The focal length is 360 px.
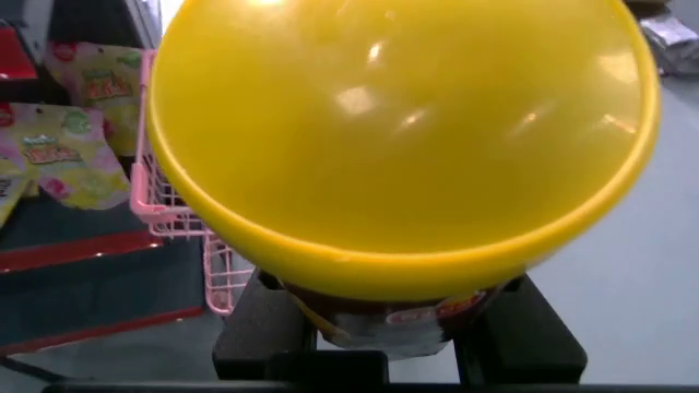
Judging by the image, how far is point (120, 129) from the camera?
65.1 centimetres

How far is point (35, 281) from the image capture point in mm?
946

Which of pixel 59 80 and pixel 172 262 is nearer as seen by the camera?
pixel 59 80

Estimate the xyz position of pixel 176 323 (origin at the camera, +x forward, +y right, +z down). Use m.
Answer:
(1.033, -0.491, 0.367)

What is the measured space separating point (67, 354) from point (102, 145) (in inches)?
29.02

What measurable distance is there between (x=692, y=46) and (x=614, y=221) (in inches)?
62.94

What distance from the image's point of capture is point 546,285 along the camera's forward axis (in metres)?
1.294

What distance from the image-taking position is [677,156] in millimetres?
1859

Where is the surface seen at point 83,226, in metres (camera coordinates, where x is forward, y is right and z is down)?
(0.638, -0.470, 0.053)

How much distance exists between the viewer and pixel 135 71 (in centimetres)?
61.9

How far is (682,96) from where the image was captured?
6.905ft

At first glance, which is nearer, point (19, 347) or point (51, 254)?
point (51, 254)

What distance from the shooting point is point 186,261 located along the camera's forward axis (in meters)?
1.031

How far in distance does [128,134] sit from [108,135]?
0.110 ft

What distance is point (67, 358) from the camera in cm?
94.9

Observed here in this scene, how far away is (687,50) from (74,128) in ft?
10.345
